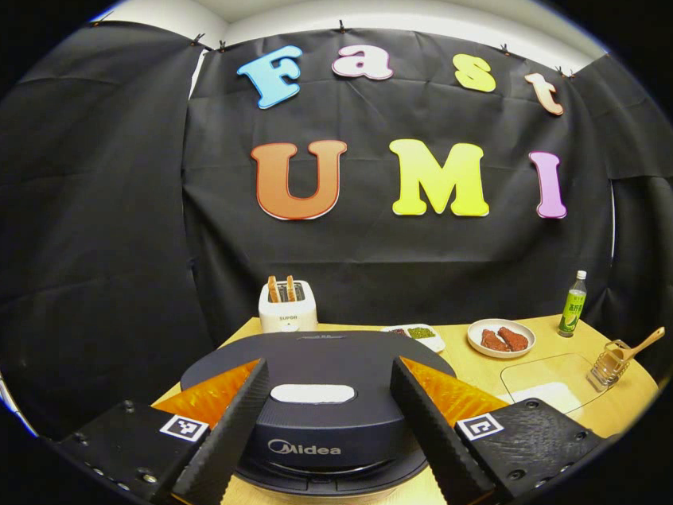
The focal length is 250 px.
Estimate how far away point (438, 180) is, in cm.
78.3
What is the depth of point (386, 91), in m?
0.716
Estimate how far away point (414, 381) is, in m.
0.114
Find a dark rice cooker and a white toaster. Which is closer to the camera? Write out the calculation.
Dark rice cooker: pixel (316, 431), depth ≈ 9.8 cm
White toaster: pixel (286, 308), depth ≈ 50.2 cm
Compare the depths: 9.8 < 50.2
Closer: dark rice cooker
